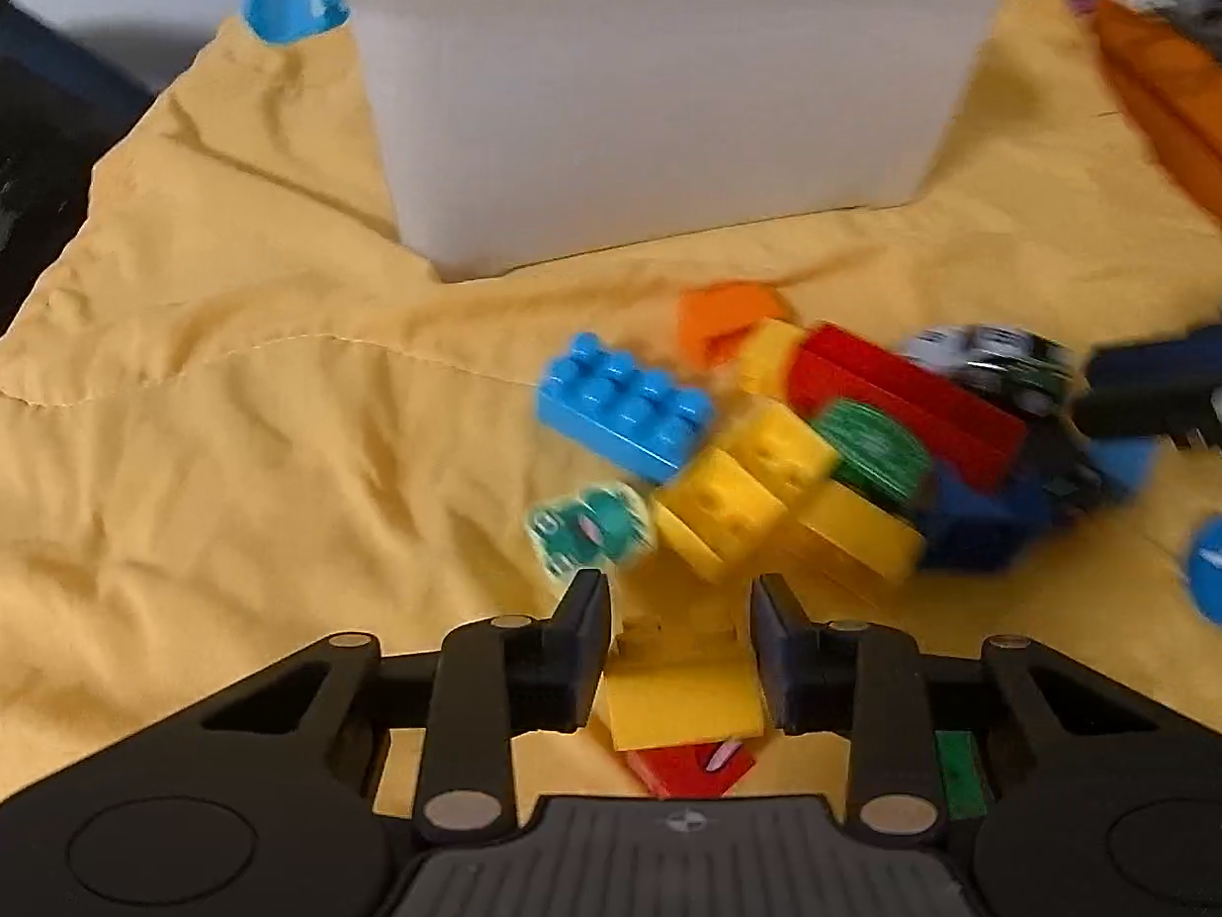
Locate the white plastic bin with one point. <658, 50>
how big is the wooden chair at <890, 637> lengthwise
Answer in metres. The camera can't see the wooden chair from here.
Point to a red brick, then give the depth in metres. <688, 772>, 0.148 meters
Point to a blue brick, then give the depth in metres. <626, 406>, 0.202 meters
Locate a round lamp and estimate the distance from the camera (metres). I don't see the round lamp anywhere in the frame.
